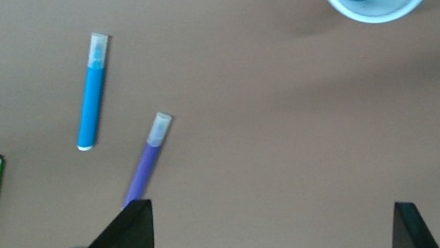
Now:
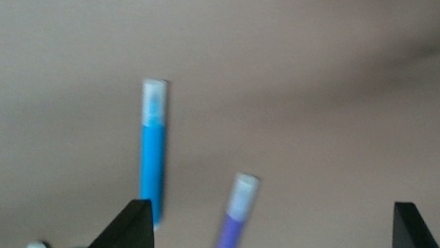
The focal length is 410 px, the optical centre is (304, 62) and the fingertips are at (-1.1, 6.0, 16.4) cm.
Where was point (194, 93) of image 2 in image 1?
[129, 46]
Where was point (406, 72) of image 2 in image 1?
[284, 46]
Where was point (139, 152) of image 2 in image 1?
[82, 87]
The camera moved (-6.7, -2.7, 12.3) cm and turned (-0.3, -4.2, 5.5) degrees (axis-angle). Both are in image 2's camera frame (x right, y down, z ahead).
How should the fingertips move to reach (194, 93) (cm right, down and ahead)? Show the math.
Match in image 1: (129, 46)
Lens distortion: small
Without the rotation = (129, 46) rotated by (0.3, 4.2, -5.5) degrees = (163, 59)
Shift in y = 59 - 93 = -34 px
Pixels from centre = 59 - 62 = -3 px
Depth = (focal length × move down - pixels from centre × move ahead) / shift = (410 × (-2.7) - (-3) × 12.3) / (-34) = (-1107 - (-36.9)) / (-34) = -1070.1 / (-34) = 31.5 cm
Right of the camera = (x - centre x) × depth / focal length = (194 - 304) × 31.5 / 410 = -8.5 cm
Down from the camera = (y - centre y) × depth / focal length = (93 - 62) × 31.5 / 410 = 2.4 cm
Offset = (right, down, depth) - fingertips = (-8.5, 2.4, 31.5) - (-1.1, 6.0, 16.4) = (-7.4, -3.6, 15.1) cm
Between the fingers? no
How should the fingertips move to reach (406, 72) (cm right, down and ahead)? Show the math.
Match in image 1: (284, 46)
Lens distortion: small
Without the rotation = (284, 46) rotated by (0.3, 4.2, -5.5) degrees = (312, 44)
Shift in x = 312 - 406 = -94 px
Pixels from centre = 312 - 304 = 8 px
Depth = (focal length × move right - pixels from centre × move ahead) / shift = (410 × (-6.7) - 8 × 12.3) / (-94) = (-2747 - 98.4) / (-94) = -2845.4 / (-94) = 30.3 cm
Right of the camera = (x - centre x) × depth / focal length = (406 - 304) × 30.3 / 410 = 7.5 cm
Down from the camera = (y - centre y) × depth / focal length = (72 - 62) × 30.3 / 410 = 0.7 cm
Offset = (right, down, depth) - fingertips = (7.5, 0.7, 30.3) - (-1.1, 6.0, 16.4) = (8.6, -5.3, 13.9) cm
Between the fingers? no
